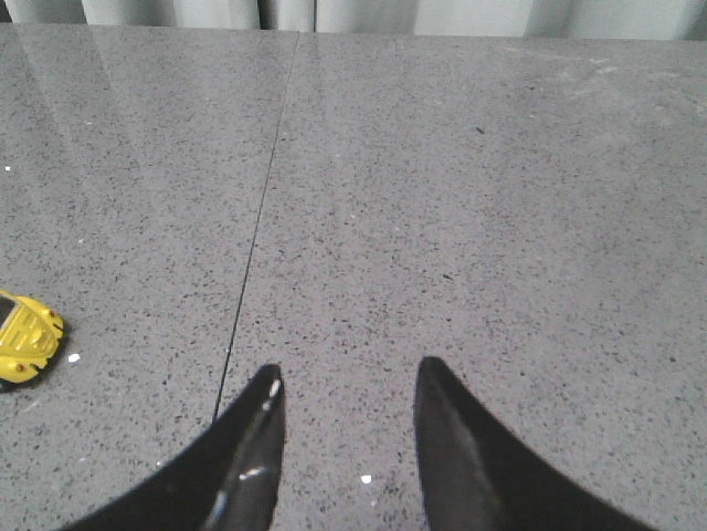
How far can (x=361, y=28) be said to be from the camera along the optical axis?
1.997 ft

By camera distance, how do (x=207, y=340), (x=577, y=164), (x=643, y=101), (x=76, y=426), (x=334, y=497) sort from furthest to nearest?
(x=643, y=101) → (x=577, y=164) → (x=207, y=340) → (x=76, y=426) → (x=334, y=497)

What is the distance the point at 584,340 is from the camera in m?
0.302

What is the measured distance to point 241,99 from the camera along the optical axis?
0.484m

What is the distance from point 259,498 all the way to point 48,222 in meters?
0.335

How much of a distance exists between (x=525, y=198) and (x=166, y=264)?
249mm

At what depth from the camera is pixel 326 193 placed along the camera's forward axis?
1.281 ft

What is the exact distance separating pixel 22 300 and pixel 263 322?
0.404 feet

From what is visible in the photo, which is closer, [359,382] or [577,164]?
[359,382]

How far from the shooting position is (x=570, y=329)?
0.306m

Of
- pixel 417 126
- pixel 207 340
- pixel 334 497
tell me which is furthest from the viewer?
pixel 417 126

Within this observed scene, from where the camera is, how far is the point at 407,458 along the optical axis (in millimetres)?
250

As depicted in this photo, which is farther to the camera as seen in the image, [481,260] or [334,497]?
[481,260]

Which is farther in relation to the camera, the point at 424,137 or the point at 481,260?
the point at 424,137

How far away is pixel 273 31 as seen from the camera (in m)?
0.587

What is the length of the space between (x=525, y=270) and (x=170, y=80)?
363mm

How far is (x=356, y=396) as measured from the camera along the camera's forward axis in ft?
0.895

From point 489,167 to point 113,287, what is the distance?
0.912ft

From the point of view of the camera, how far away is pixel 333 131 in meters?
0.450

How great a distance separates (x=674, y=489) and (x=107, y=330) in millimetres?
289

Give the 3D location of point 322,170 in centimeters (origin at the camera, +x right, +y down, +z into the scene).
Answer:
(-2.1, -6.2, 40.9)

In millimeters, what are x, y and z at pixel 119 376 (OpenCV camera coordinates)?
(-117, 63, 279)

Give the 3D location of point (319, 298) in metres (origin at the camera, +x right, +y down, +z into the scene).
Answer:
(-0.018, 0.027, 0.319)
